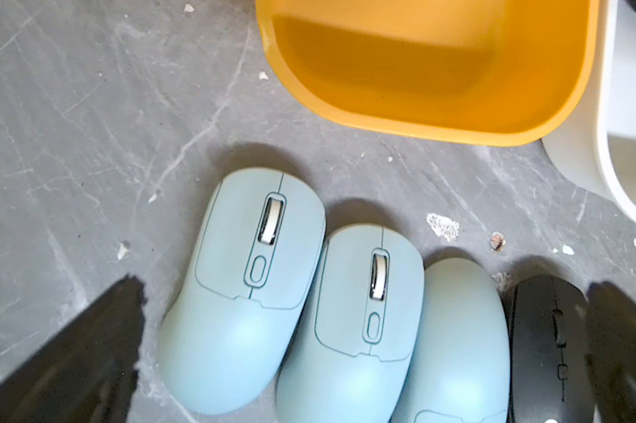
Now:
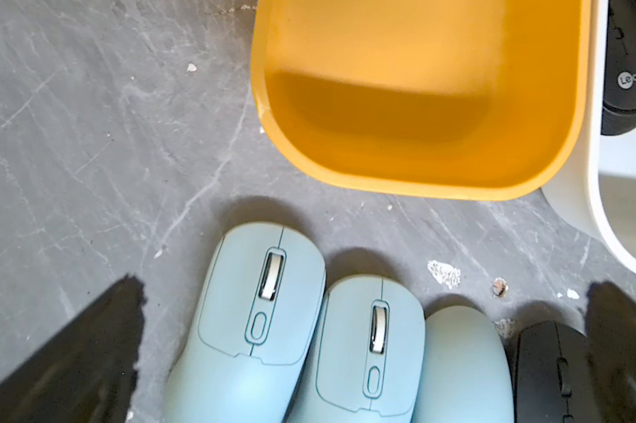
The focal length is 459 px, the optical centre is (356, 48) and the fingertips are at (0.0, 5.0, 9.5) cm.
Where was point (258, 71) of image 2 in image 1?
[264, 12]
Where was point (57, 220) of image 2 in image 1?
[46, 161]
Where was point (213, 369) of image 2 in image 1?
[210, 311]
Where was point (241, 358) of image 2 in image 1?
[239, 301]
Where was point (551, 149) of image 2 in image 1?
[556, 101]
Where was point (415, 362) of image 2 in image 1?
[414, 310]
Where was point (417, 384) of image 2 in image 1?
[415, 332]
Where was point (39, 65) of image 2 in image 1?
out of view
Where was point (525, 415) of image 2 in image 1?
[521, 364]
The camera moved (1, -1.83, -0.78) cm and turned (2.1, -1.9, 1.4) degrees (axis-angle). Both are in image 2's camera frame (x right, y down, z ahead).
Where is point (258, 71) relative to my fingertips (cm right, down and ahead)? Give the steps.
Match in image 1: (264, 12)
Lens distortion: small, but non-square pixels can throw off triangulation
Estimated depth ≈ 19.1 cm
Right of the camera = (x - centre x) × depth / focal length = (258 - 356) × 19.1 / 459 = -4.1 cm
Down from the camera = (y - centre y) × depth / focal length = (71 - 48) × 19.1 / 459 = 1.0 cm
From the fingertips = (right, down, depth) - fingertips = (-4.1, 1.0, 19.1) - (0.0, 5.0, 9.5) = (-4.1, -4.0, 9.6) cm
Would the fingertips close on that exact spot? no
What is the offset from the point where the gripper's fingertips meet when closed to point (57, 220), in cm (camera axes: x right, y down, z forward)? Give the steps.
Match in image 1: (46, 161)
Lens distortion: small, but non-square pixels can throw off triangulation
Estimated depth ≈ 22.5 cm
Right of the camera ≈ -14.7 cm
Down from the camera ≈ 7.9 cm
From the fingertips = (right, down, depth) - fingertips = (-14.7, 7.9, 22.5) - (0.0, 5.0, 9.5) = (-14.7, 2.9, 13.0) cm
Would the fingertips close on that exact spot? no
